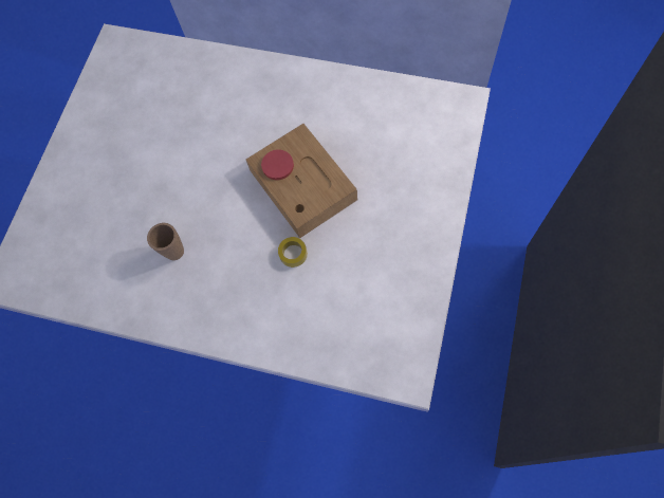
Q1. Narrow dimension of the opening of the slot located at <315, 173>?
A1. 2.5 centimetres

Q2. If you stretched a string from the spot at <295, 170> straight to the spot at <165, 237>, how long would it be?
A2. 24.4 centimetres

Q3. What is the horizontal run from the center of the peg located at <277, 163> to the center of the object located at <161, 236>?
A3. 22.4 centimetres

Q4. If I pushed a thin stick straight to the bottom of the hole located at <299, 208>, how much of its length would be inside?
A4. 1.6 centimetres

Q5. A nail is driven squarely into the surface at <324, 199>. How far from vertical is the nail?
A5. 0°

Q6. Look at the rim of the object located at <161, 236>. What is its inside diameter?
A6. 4.0 centimetres

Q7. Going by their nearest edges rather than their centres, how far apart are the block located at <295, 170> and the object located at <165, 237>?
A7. 16.3 centimetres

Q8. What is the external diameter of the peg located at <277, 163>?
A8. 5.4 centimetres

